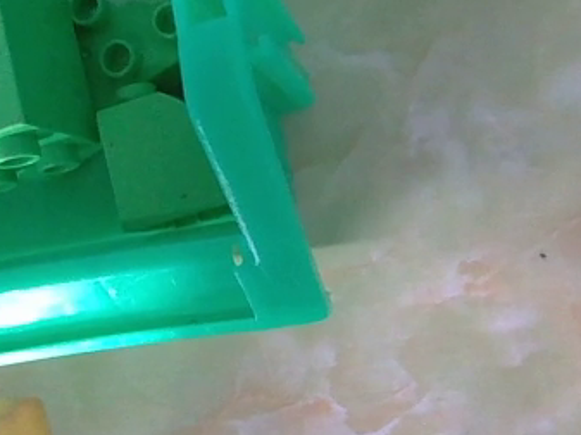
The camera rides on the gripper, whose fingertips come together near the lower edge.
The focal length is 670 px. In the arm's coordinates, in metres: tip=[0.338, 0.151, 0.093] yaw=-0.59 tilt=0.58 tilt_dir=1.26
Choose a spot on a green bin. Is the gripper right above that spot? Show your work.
Green bin: pixel (216, 92)
Where the gripper would land: (408, 340)
Offset right in the picture ≈ -0.021 m
Offset up in the picture ≈ 0.049 m
Picture right, in the arm's axes = (cos(yaw), sin(yaw)) = (cos(-0.59), sin(-0.59)) = (0.831, -0.556)
Picture up, in the arm's axes = (-sin(yaw), cos(yaw)) = (0.556, 0.831)
Move = offset right * picture right + offset up * picture up = -0.021 * (0.831, -0.556) + 0.049 * (0.556, 0.831) = (0.010, 0.052) m
Target = tip + move = (0.338, 0.151) + (0.010, 0.052) = (0.348, 0.203) m
Length of the move = sqrt(0.010^2 + 0.052^2) = 0.053 m
Lined up (within 0.02 m)? 0.053 >= 0.02, so no
